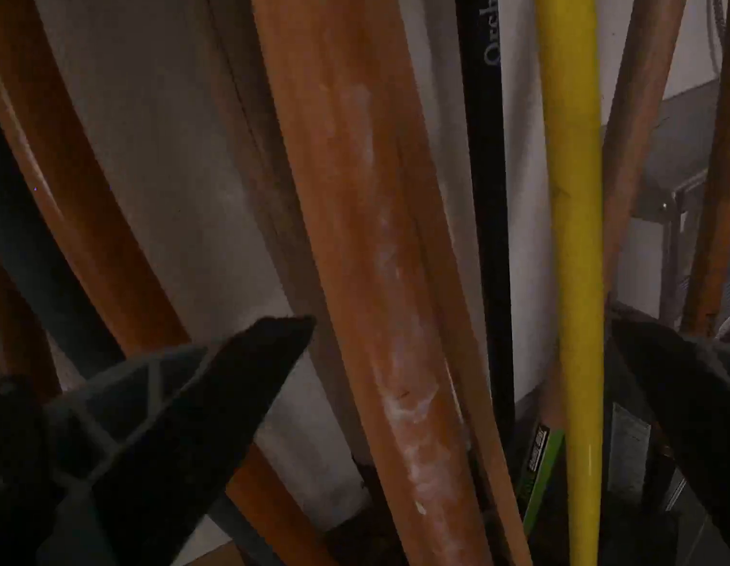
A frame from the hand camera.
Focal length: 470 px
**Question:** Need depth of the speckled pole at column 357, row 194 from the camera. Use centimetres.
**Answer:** around 17.0 centimetres

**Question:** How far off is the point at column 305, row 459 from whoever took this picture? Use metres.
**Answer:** around 0.529 metres

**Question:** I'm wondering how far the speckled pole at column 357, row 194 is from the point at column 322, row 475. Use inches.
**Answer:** around 18.4 inches

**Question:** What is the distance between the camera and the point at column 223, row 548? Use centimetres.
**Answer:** around 54.5 centimetres

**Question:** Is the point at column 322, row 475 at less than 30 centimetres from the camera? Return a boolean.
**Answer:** false

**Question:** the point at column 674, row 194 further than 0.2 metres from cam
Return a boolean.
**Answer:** true

